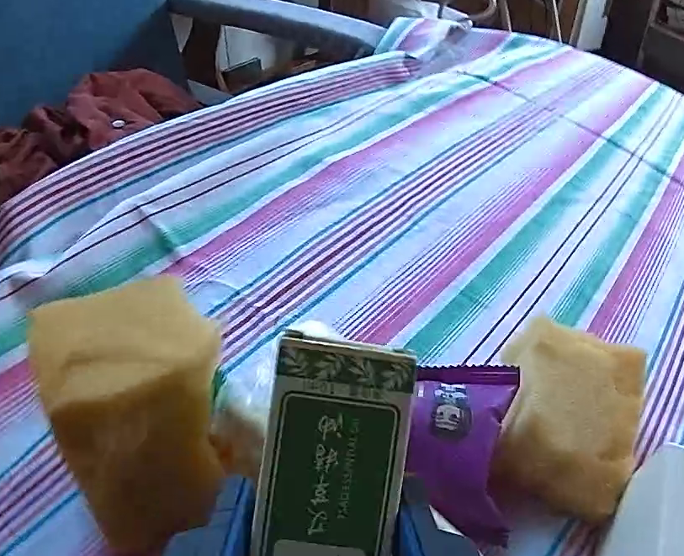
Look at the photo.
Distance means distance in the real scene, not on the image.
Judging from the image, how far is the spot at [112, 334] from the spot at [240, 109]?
26.0 centimeters.
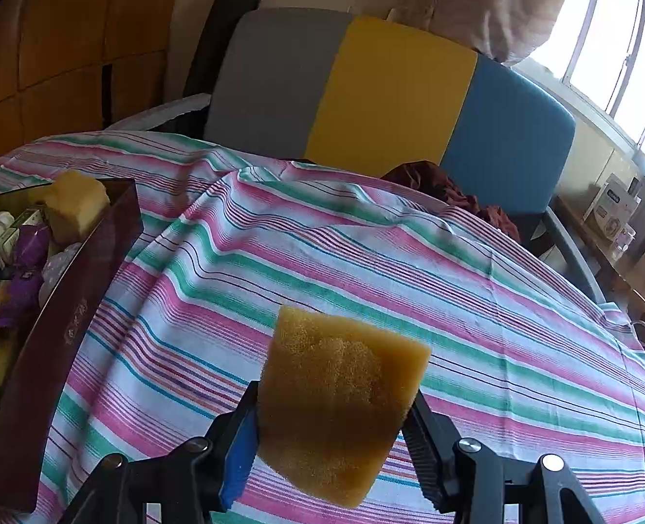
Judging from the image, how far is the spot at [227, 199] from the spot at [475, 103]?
74.8 centimeters.
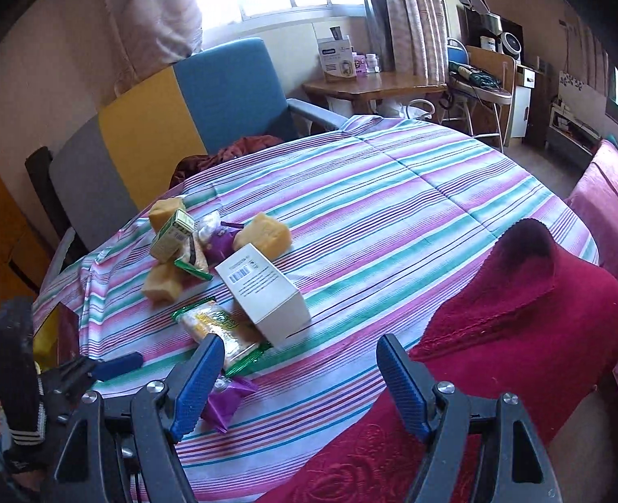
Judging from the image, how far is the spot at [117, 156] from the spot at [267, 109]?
64.7 centimeters.
